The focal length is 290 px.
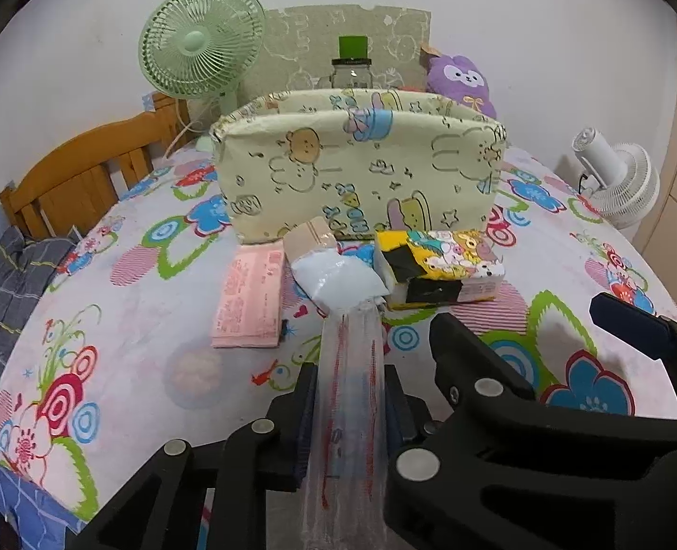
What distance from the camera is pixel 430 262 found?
0.162 metres

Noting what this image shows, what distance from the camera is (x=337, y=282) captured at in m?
0.164

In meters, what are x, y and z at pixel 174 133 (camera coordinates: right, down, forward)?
(-0.384, -0.340, 0.546)

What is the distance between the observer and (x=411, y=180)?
0.600 feet

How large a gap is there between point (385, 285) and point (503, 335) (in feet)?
0.257

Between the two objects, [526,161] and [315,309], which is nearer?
[315,309]

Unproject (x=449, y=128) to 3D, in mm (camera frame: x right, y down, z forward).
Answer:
(67, -92, 155)

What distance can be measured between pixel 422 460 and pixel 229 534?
0.130ft

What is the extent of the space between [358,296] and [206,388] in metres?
0.095

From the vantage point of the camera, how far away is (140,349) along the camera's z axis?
152 millimetres

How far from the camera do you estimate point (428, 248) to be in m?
0.171

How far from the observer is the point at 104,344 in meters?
0.154

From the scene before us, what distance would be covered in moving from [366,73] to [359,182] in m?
0.396

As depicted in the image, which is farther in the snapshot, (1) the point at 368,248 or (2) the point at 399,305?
(1) the point at 368,248

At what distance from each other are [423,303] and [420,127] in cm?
10.7

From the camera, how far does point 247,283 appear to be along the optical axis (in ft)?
0.581

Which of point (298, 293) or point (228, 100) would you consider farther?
point (228, 100)

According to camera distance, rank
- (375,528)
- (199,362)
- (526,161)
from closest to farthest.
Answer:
(375,528), (199,362), (526,161)

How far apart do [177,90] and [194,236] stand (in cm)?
32.2

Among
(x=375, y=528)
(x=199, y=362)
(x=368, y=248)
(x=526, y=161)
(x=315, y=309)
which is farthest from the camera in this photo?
(x=526, y=161)

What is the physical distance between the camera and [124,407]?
0.121m

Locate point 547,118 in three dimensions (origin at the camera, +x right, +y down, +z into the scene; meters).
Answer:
(0.569, -0.450, 0.565)

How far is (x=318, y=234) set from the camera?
0.188 metres
